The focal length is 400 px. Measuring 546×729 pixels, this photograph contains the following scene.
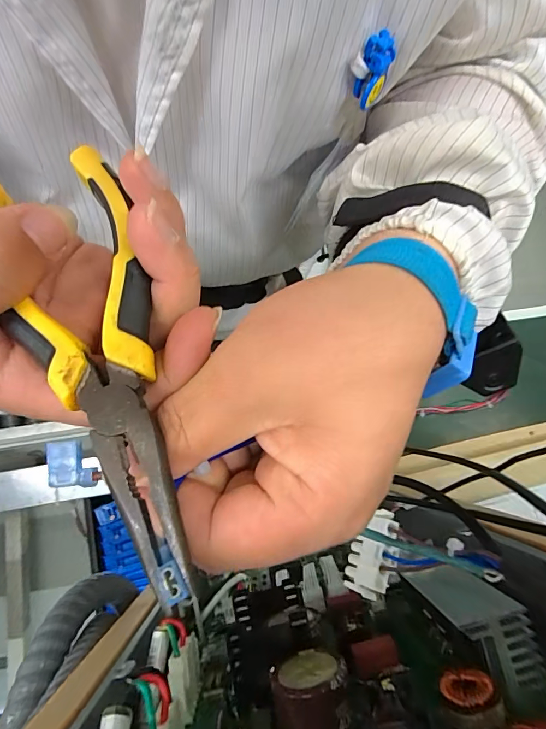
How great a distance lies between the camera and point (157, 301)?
0.459 feet

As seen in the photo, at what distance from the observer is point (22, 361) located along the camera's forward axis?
133 millimetres

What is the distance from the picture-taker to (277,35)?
0.677ft

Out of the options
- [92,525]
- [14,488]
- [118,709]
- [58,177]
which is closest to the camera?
[118,709]

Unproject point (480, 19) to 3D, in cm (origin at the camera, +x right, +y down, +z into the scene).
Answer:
(9.6, -16.1, 18.6)

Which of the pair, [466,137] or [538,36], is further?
[538,36]

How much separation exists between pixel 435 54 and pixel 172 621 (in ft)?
1.15

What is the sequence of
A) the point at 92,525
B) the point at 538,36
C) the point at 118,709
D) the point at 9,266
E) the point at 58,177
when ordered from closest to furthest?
1. the point at 9,266
2. the point at 118,709
3. the point at 538,36
4. the point at 58,177
5. the point at 92,525

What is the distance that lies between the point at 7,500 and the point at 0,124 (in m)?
0.82

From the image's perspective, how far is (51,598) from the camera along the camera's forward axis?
1.06 meters

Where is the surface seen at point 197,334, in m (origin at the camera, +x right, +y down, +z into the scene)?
(-0.025, -0.010, 0.131)

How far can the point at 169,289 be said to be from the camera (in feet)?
0.45

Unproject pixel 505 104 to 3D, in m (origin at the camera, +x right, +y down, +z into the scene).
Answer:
(0.120, -0.134, 0.206)

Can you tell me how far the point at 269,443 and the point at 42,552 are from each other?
1243 mm

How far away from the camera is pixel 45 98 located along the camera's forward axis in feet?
0.68

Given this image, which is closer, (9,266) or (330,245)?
(9,266)

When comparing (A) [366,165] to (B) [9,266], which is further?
(A) [366,165]

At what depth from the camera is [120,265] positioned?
5.37 inches

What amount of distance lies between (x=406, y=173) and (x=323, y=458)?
13.7 cm

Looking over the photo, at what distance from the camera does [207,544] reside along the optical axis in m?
0.12

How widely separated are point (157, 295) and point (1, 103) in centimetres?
15.8

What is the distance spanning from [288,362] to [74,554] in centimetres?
126.8

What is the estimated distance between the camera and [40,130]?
214 mm
